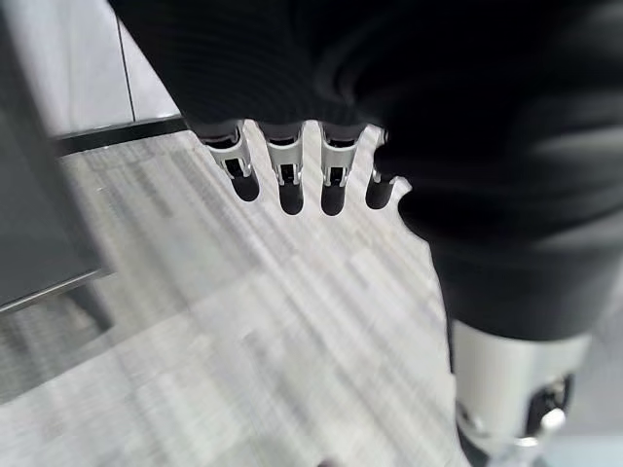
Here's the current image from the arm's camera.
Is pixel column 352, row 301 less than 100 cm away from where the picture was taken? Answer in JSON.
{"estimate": true}
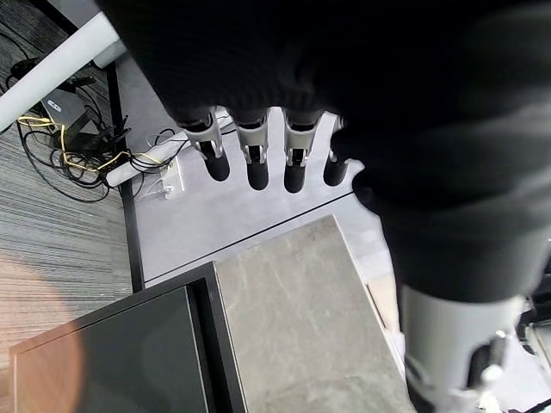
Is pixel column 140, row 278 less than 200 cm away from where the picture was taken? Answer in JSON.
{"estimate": true}
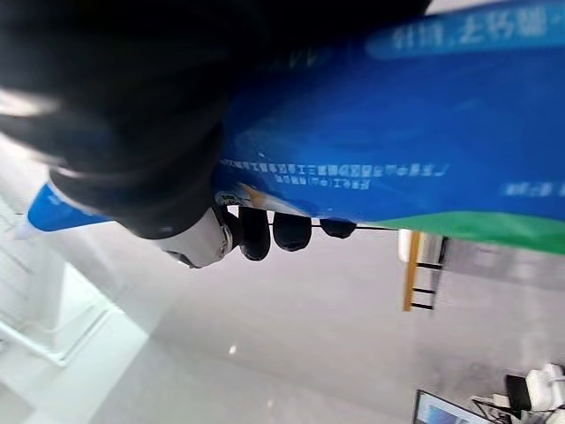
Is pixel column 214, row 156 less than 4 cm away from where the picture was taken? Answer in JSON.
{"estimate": false}
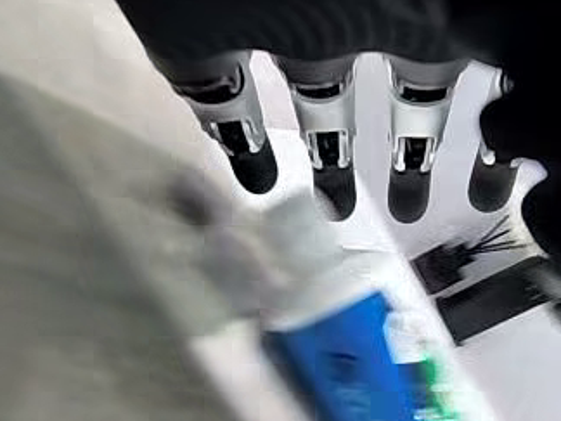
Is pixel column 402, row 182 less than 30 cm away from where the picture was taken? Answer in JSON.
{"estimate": true}
